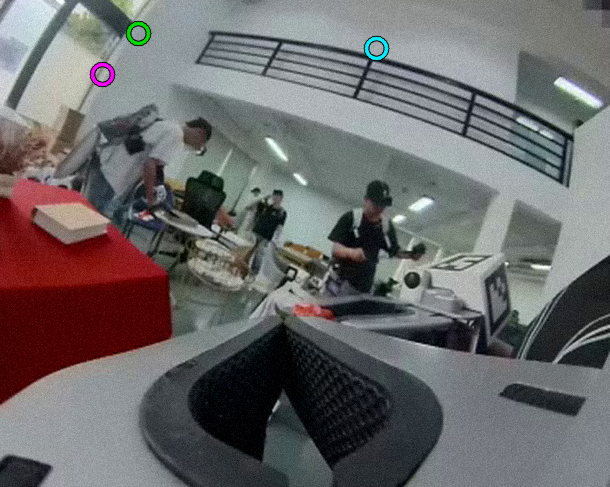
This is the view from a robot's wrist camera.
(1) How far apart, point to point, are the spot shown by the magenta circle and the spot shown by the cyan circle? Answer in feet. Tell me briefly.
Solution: Somewhere around 13.6 feet.
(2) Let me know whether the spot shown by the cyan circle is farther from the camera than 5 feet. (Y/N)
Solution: Y
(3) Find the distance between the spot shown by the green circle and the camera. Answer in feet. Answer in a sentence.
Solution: I'd estimate 7.9 feet.
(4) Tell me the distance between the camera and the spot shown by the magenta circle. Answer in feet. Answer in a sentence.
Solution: I'd estimate 7.8 feet.
